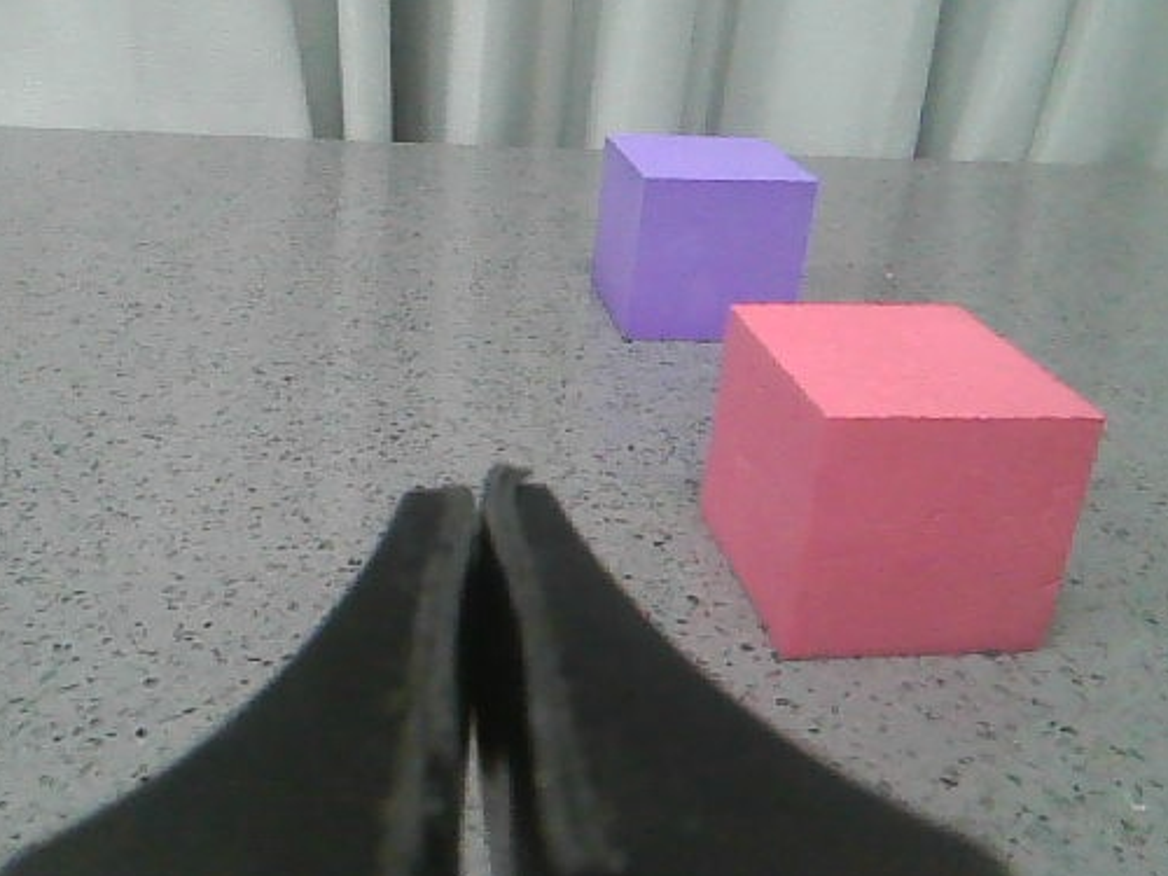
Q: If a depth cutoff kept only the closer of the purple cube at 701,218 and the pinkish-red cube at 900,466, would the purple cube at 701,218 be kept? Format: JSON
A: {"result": "no"}
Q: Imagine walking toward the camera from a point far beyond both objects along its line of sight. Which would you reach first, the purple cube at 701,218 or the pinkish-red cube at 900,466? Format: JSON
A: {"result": "the purple cube"}
